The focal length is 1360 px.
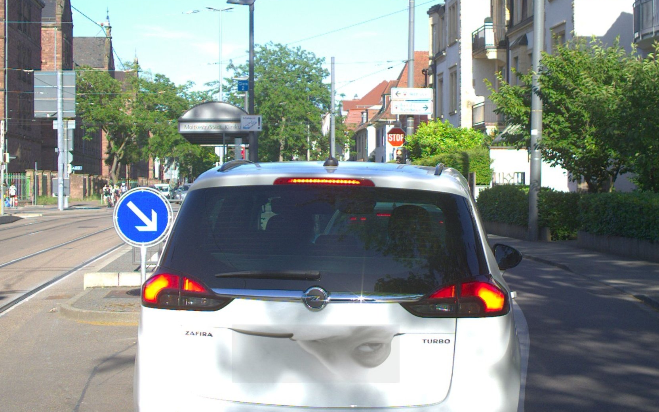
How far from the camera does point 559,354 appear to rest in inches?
500

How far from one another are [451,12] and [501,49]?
39.1 feet

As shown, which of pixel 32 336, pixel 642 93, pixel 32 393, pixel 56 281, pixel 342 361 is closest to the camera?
pixel 342 361

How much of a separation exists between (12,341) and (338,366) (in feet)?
25.4

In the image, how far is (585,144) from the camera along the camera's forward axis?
34377 millimetres

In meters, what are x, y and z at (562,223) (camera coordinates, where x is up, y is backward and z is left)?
(-0.43, -34.23, -5.85)

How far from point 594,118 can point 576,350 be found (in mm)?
21706

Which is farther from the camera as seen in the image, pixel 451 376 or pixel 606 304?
pixel 606 304

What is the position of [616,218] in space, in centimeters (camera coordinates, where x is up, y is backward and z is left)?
(-26, -2883, -607)

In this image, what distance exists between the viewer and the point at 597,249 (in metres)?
30.0

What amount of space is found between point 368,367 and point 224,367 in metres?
0.63

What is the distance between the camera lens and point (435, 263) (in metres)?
5.77

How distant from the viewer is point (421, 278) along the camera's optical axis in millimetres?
5853

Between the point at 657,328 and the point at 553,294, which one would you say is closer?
the point at 657,328

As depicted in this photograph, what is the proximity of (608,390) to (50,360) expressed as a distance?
15.3 feet

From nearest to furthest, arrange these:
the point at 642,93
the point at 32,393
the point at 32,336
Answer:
the point at 32,393
the point at 32,336
the point at 642,93

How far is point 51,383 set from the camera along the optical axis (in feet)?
33.7

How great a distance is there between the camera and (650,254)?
26.7 m

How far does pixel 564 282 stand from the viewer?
2205cm

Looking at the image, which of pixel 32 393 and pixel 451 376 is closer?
pixel 451 376

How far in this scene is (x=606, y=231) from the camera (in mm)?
29654

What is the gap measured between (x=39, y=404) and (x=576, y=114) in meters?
27.0

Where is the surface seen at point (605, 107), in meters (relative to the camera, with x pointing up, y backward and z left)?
(2.16, -30.21, -6.13)
